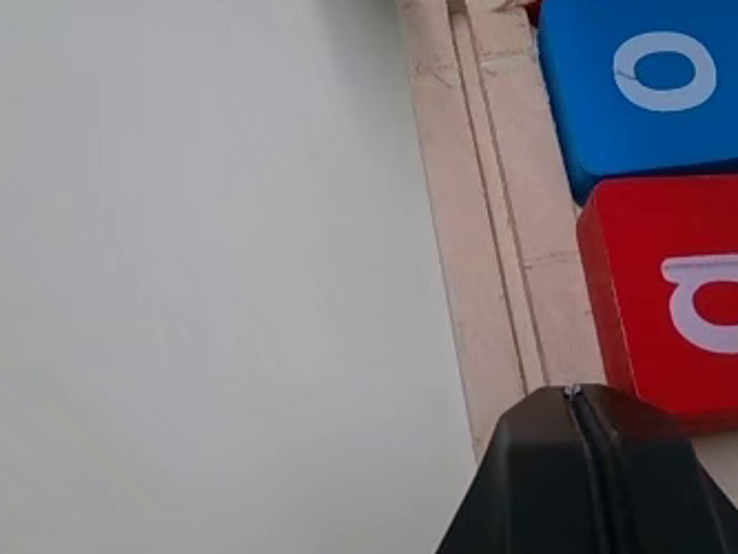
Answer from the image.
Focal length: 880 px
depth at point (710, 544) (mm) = 62
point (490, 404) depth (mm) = 98
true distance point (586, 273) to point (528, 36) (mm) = 34
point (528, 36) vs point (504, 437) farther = point (528, 36)
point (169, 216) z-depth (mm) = 118
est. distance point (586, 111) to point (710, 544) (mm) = 58
